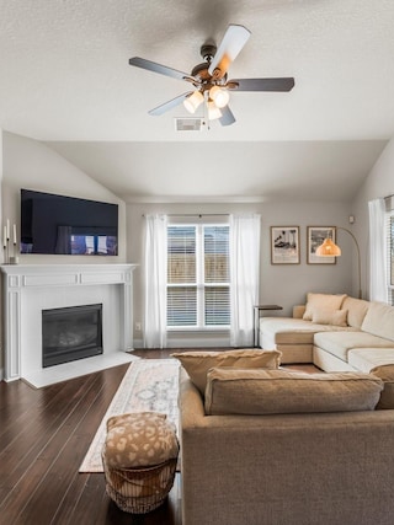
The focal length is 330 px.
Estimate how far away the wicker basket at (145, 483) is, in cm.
173.4
